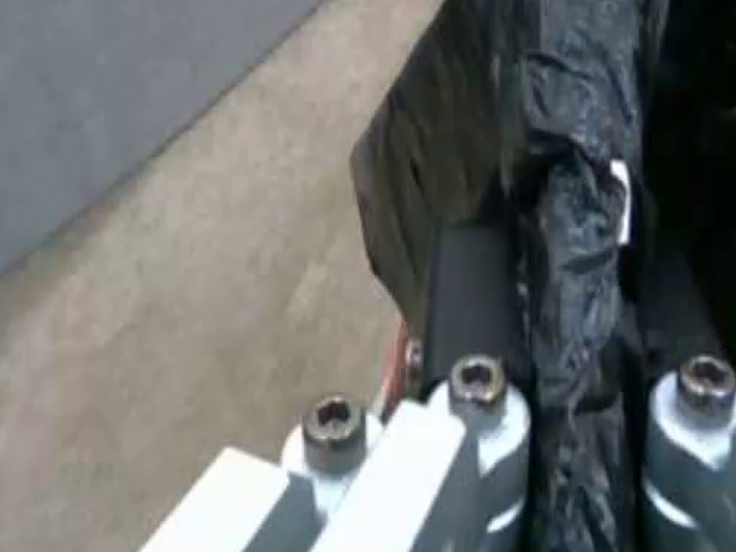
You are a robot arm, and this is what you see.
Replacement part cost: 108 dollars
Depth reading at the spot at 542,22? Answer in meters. 0.107 meters
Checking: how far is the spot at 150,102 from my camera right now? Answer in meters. 0.543 meters
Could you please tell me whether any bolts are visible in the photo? Yes, there are metal bolts visible near the bottom.
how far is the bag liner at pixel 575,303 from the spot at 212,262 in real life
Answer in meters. 0.472 meters
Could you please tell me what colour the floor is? The floor is beige.
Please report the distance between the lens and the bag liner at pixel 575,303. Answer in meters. 0.096 meters
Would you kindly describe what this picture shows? A gripper with white and grey parts and metal bolts is seen close up beside crinkled, shiny black material that looks like plastic, above a beige floor with a grey surface in the upper left corner.
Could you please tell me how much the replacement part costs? 108 dollars
